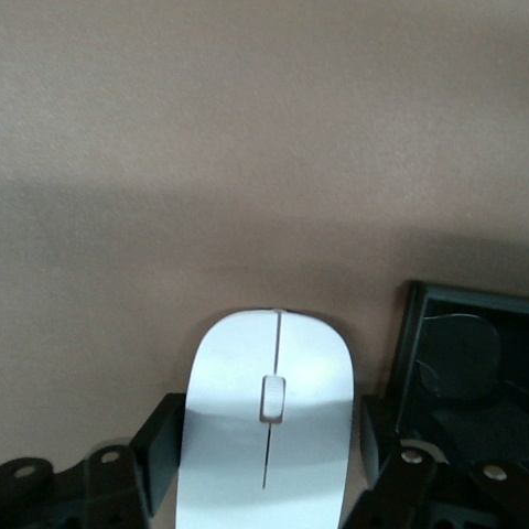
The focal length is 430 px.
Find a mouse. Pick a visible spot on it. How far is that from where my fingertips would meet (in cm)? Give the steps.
Where the fingertips would meet: pixel (273, 430), depth ≈ 16.4 cm
Mouse: pixel (266, 438), depth ≈ 14.3 cm
Forward = object depth - fingertip depth = 14.3 - 16.4 = -2.1 cm
Right of the fingertips ≈ -0.1 cm
Down from the fingertips ≈ -0.5 cm
Total distance = √(forward² + right² + down²) = √((-2.1)² + (-0.1)² + (-0.5)²) = 2.2 cm
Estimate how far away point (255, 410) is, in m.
0.142
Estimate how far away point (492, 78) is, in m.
0.147
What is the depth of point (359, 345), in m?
0.158
